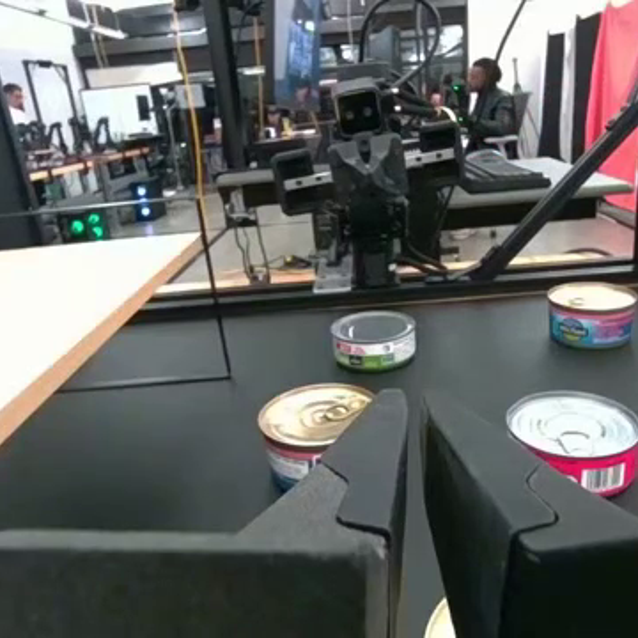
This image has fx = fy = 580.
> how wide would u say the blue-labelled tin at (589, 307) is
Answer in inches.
3.2 in wide.
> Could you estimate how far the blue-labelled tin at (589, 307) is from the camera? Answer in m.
That's 0.586 m.
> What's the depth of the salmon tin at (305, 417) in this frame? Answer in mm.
The camera is 406 mm from the salmon tin at (305, 417).
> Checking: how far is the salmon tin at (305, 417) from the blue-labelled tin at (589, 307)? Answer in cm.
The distance is about 33.8 cm.
